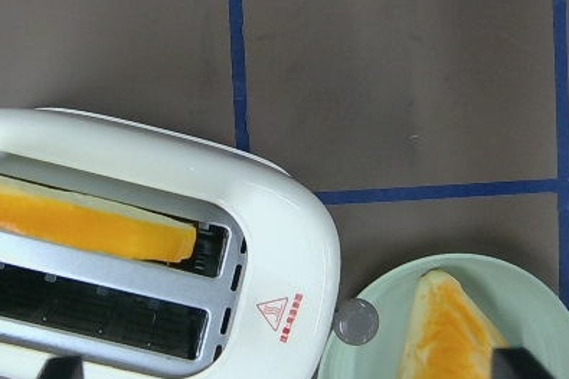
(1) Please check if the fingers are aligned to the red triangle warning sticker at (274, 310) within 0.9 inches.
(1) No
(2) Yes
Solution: 1
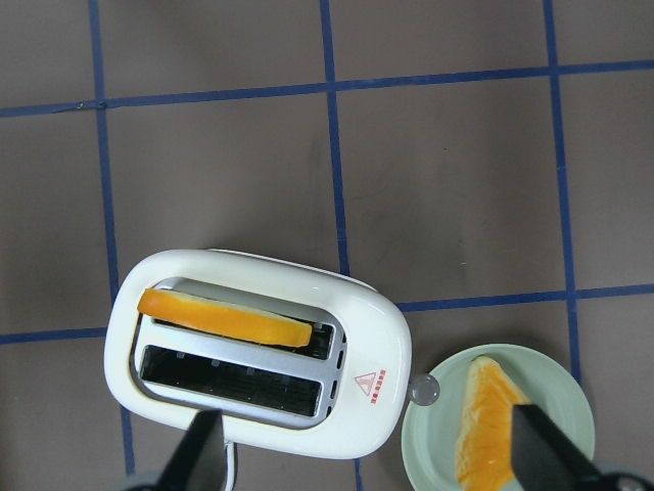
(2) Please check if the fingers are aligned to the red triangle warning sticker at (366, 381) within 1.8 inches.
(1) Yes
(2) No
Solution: 2
